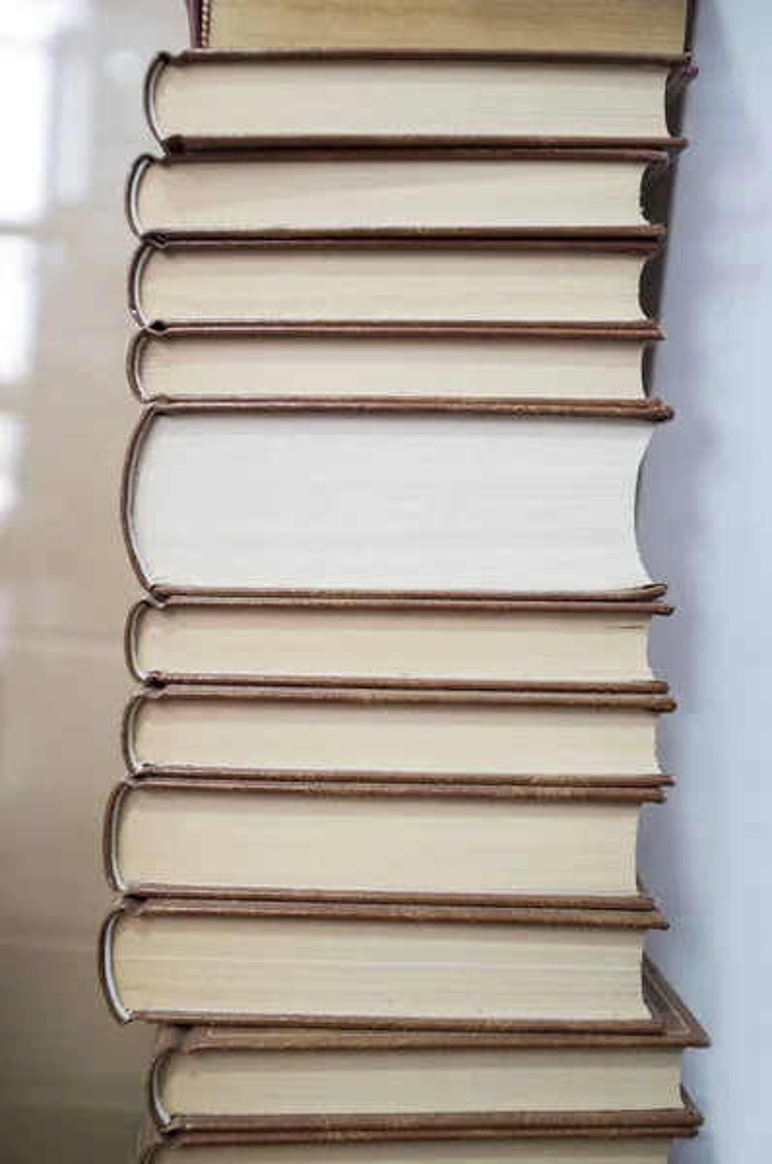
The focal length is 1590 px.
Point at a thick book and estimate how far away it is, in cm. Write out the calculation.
Position in the image: (377, 965)
Endpoints: (101, 961), (641, 972)
Apparent size = sqrt((641 - 101)^2 + (972 - 961)^2) = 540 px
Real size ≈ 15.5 cm
Depth = focal length * real size / apparent size = 1590 * 15.5 / 540 = 45.6 cm
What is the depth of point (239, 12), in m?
0.453
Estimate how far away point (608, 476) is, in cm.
45.5
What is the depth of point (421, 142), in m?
0.447
